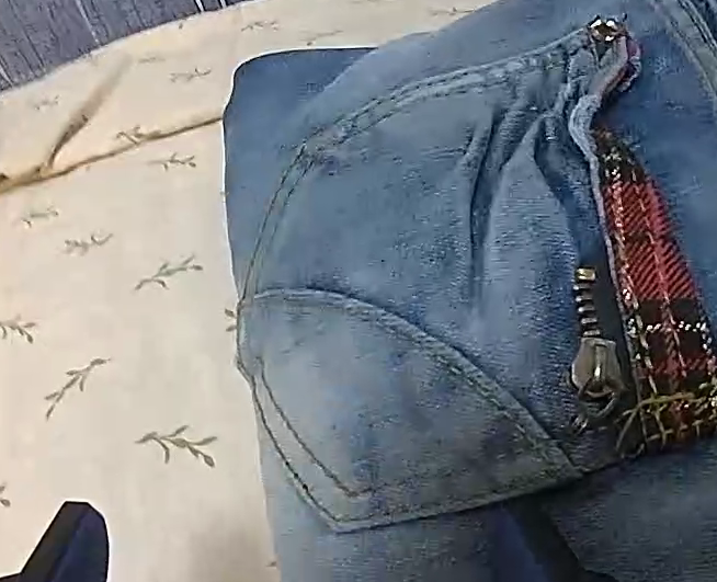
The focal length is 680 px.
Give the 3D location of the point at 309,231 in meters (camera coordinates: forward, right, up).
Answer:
(0.165, -0.012, 0.015)

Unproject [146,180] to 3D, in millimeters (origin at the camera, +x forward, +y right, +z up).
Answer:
(290, -95, 51)

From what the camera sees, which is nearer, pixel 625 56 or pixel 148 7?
pixel 625 56

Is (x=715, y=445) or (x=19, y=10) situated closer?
(x=715, y=445)

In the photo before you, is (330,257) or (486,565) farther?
(330,257)

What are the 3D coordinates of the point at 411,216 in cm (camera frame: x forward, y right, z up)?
(15.5, 1.2, 1.7)

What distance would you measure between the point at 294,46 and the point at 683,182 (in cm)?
23.9

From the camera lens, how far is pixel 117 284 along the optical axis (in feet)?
0.796

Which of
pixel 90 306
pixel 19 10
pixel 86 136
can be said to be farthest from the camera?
pixel 19 10

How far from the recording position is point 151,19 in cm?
37.9

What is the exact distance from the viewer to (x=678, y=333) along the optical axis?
11.5cm

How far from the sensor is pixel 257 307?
0.530 ft

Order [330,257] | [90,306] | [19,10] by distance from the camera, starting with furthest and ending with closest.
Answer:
[19,10], [90,306], [330,257]

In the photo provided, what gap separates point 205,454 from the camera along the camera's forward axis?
182mm

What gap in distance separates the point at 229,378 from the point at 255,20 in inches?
9.83

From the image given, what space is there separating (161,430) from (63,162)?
192mm

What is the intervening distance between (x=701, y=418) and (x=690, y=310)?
0.071 ft

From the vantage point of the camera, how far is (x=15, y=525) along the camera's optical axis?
0.175 meters

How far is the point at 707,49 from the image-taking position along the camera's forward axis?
0.161 m

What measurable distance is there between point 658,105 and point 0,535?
0.726 ft

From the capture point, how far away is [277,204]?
177mm

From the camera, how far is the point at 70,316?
0.236m

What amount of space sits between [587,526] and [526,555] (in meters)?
0.017
